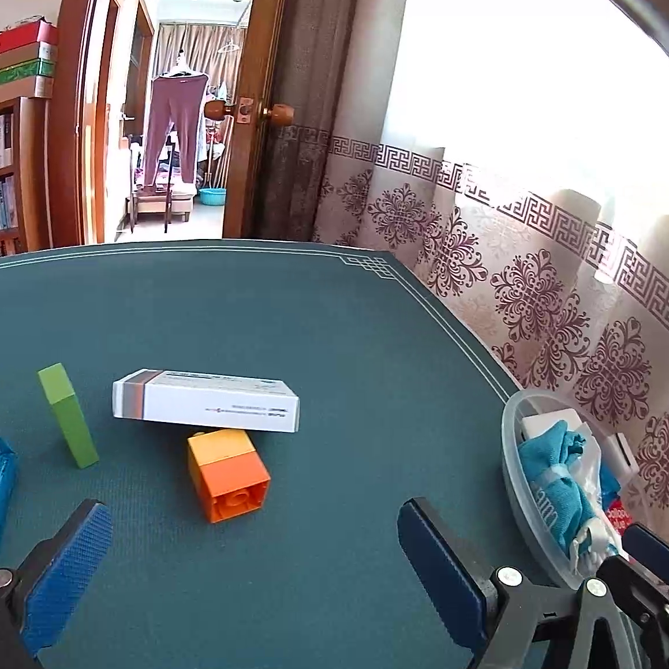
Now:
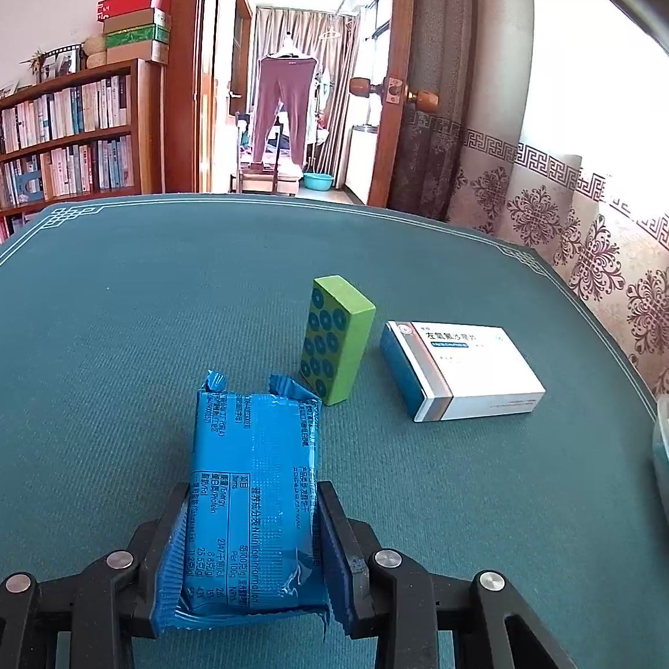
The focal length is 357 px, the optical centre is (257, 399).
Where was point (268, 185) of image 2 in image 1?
[161, 206]
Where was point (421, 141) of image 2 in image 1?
[288, 154]
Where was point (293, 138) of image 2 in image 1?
[183, 157]
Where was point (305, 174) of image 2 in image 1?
[201, 190]
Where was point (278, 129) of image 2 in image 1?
[170, 148]
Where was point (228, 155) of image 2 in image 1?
[122, 179]
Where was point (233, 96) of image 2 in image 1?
[127, 118]
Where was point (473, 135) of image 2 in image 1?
[337, 142]
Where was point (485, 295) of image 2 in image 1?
[296, 319]
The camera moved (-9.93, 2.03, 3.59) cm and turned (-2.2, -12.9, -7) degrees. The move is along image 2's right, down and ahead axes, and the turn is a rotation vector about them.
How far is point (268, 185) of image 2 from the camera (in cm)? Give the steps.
In image 1: (161, 206)
Lens distortion: too large to triangulate
Depth by eye ~ 284.3 cm
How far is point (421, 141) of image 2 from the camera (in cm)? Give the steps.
In image 1: (288, 154)
Lens distortion: too large to triangulate
Depth by eye ~ 69.4 cm
